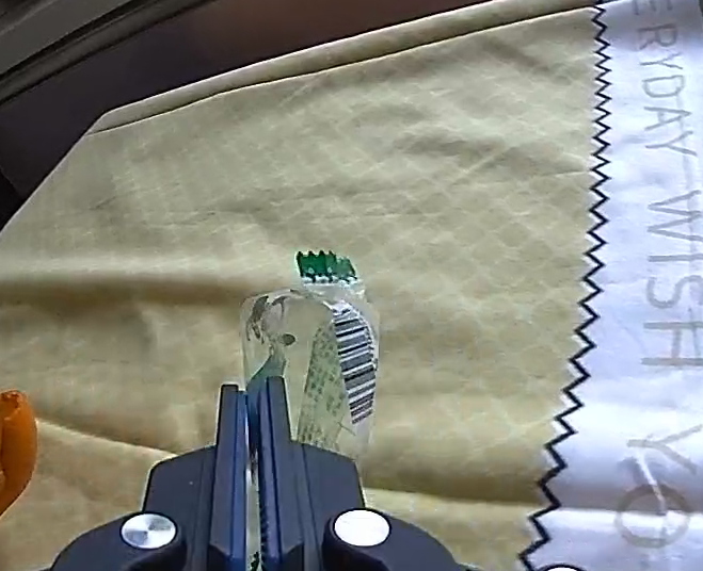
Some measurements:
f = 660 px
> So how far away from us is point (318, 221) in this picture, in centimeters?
26.4
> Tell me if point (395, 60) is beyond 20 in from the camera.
No
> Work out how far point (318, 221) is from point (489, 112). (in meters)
0.086
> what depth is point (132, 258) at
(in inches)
11.7
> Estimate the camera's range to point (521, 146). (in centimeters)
24.1
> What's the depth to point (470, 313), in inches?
7.9
